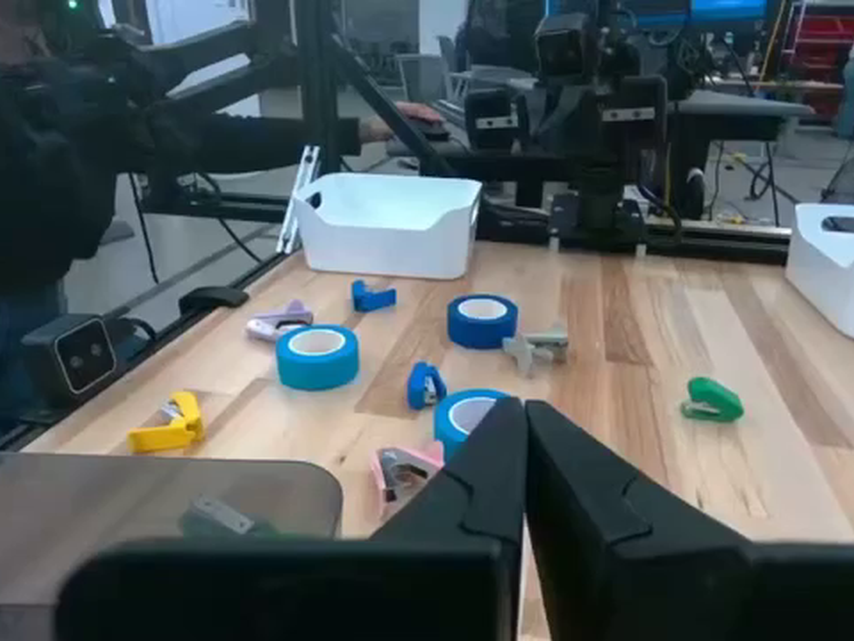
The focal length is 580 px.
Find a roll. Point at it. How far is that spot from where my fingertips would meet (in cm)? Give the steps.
Where the fingertips would meet: pixel (524, 420), depth ≈ 10.9 cm
Roll: pixel (319, 355), depth ≈ 42.6 cm
Ahead = object depth − fingertip depth = 42.6 − 10.9 = 31.7 cm
Right of the fingertips ≈ -12.0 cm
Down from the fingertips ≈ 0.6 cm
Total distance = √(ahead² + right² + down²) = √(31.7² + (-12.0)² + 0.6²) = 33.9 cm
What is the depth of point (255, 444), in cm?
37.1
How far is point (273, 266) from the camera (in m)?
0.66
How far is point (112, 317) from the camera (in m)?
0.44
